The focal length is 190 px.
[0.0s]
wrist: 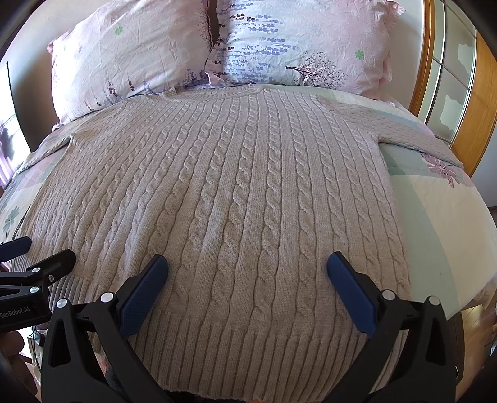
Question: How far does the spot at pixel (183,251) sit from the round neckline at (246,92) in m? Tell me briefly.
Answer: roughly 0.331 m

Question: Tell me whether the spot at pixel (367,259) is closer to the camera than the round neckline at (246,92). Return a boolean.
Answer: True

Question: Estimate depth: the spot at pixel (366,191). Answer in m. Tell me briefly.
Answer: About 0.148 m.

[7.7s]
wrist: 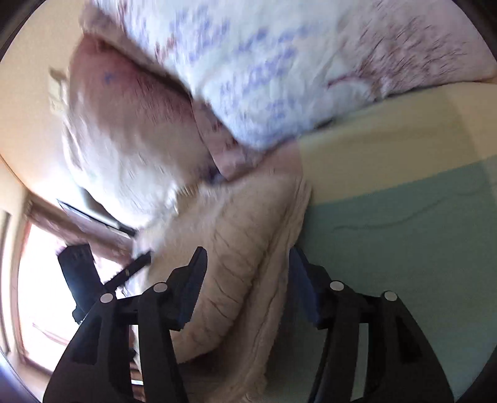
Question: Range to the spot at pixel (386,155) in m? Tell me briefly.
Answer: 0.115 m or so.

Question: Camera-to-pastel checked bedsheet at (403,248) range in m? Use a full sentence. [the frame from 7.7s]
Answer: The camera is 0.088 m from the pastel checked bedsheet at (403,248).

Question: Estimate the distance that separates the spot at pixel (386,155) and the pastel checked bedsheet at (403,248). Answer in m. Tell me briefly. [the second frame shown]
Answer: approx 0.071 m

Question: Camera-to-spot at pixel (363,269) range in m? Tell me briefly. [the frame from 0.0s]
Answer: I'd estimate 0.104 m.

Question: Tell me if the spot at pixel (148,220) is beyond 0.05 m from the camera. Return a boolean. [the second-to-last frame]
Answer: True

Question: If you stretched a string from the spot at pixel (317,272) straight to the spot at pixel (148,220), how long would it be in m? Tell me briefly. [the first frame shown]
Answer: Roughly 0.122 m.

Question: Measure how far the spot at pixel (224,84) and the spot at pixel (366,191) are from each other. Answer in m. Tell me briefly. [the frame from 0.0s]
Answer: roughly 0.375 m

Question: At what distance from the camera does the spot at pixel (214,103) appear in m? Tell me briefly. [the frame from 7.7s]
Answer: About 0.201 m from the camera.

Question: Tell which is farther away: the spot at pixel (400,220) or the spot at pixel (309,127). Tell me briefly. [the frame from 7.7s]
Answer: It would be the spot at pixel (309,127).

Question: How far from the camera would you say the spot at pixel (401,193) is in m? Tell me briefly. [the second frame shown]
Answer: It's roughly 0.100 m from the lens.

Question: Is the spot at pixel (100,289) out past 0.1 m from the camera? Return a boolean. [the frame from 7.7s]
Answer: True

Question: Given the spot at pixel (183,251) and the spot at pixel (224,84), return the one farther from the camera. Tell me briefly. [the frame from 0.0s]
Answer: The spot at pixel (224,84).

